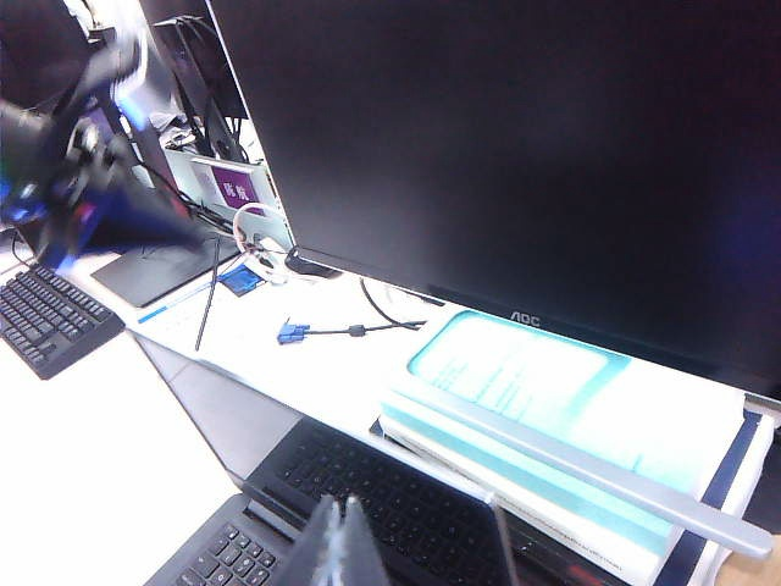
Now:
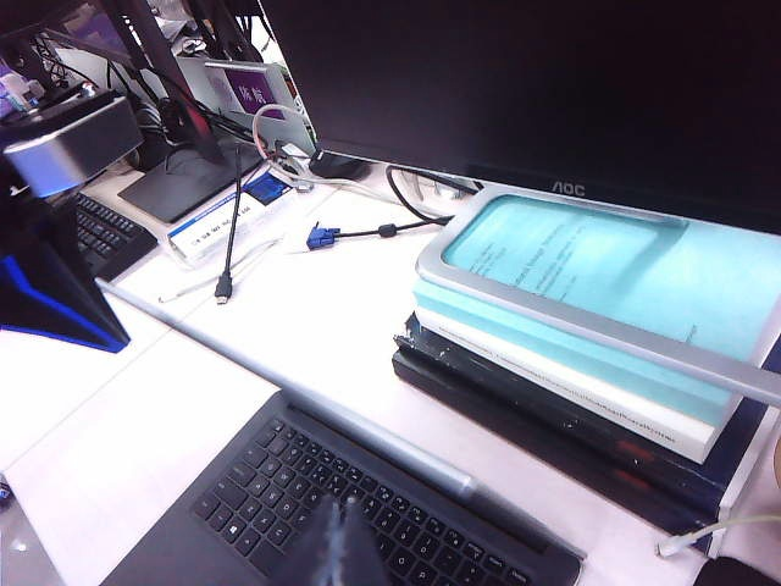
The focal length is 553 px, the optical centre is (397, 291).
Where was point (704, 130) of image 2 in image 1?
[642, 285]
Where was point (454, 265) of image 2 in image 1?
[419, 376]
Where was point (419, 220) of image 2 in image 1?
[387, 323]
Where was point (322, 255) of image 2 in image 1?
[292, 350]
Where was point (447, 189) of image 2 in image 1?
[414, 297]
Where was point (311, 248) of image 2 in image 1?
[281, 343]
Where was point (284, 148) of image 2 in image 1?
[262, 242]
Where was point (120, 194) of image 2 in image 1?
[92, 275]
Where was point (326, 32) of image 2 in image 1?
[313, 161]
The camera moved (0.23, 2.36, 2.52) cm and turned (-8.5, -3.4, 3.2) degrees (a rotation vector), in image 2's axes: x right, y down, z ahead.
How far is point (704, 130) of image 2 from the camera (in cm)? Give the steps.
Same point in image 1: (642, 285)
Lens distortion: small
Without the rotation = (642, 285) rotated by (8.5, 3.4, -3.2) degrees = (683, 186)
Parallax in y = 186 - 130 = 56 px
Pixels from centre = 186 - 291 = -105 px
Depth = (focal length * move down - pixels from centre * move ahead) / parallax = (553 * 2.36 - (-105) * 2.52) / 56 = (1305.08 - (-264.6)) / 56 = 1569.68 / 56 = 28.0 cm
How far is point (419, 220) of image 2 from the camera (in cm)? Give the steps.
Same point in image 1: (387, 323)
Lens distortion: small
Without the rotation = (387, 323) rotated by (8.5, 3.4, -3.2) degrees = (419, 240)
Parallax in y = 240 - 220 = 20 px
Pixels from centre = 240 - 291 = -51 px
Depth = (focal length * move down - pixels from centre * move ahead) / parallax = (553 * 2.36 - (-51) * 2.52) / 20 = (1305.08 - (-128.52)) / 20 = 1433.6 / 20 = 71.7 cm
